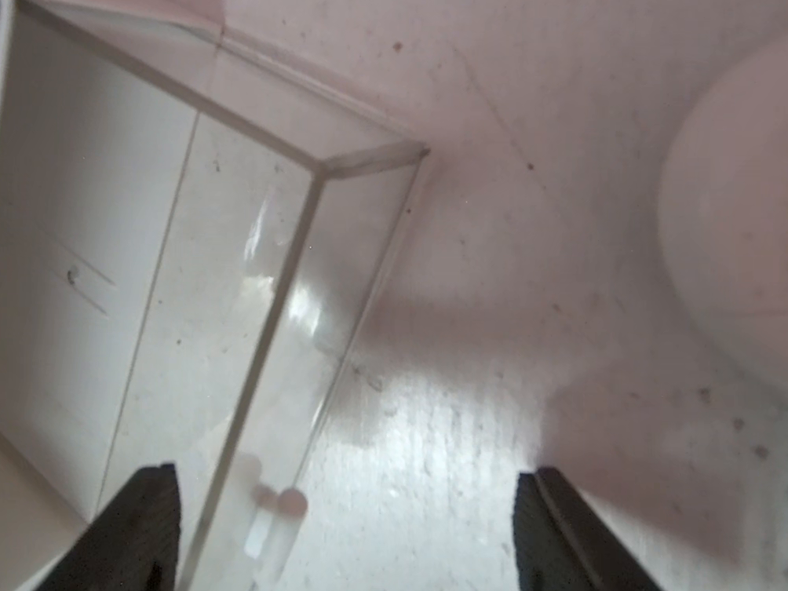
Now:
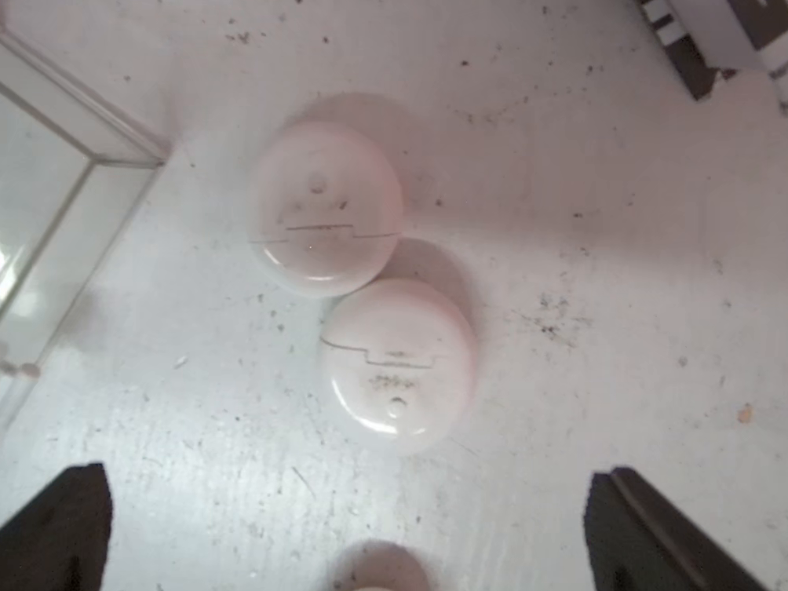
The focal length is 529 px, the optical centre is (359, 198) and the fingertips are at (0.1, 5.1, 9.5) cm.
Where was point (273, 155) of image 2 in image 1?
[721, 114]
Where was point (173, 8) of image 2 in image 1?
out of view
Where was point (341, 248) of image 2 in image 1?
out of view
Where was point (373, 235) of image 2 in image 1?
out of view
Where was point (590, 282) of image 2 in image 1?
out of view
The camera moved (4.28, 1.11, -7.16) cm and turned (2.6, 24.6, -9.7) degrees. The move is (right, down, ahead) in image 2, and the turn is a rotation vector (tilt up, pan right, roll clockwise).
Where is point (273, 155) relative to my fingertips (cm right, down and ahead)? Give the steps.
Match in image 1: (721, 114)
Lens distortion: small
Without the rotation = (721, 114) rotated by (-2.6, -24.6, 9.7) degrees = (455, 185)
Parallax in x = 455 - 273 = 182 px
Pixels from centre = 455 - 359 = 96 px
Depth = (focal length * move right - pixels from centre * move ahead) / parallax = (529 * 4.28 - 96 * (-7.16)) / 182 = (2264.12 - (-687.36)) / 182 = 2951.48 / 182 = 16.2 cm
Right of the camera = (x - centre x) * depth / focal length = (273 - 359) * 16.2 / 529 = -2.6 cm
Down from the camera = (y - centre y) * depth / focal length = (155 - 198) * 16.2 / 529 = -1.3 cm
From the fingertips = (right, down, depth) - fingertips = (-2.6, -1.3, 16.2) - (0.1, 5.1, 9.5) = (-2.7, -6.4, 6.7) cm
Between the fingers? no
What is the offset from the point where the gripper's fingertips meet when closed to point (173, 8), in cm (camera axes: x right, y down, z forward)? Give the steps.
Match in image 1: out of view, so can't triangulate
Estimated depth ~ 17.2 cm
Right of the camera ~ -6.0 cm
Down from the camera ~ -5.8 cm
From the fingertips = (right, down, depth) - fingertips = (-6.0, -5.8, 17.2) - (0.1, 5.1, 9.5) = (-6.1, -10.9, 7.7) cm
Between the fingers? no
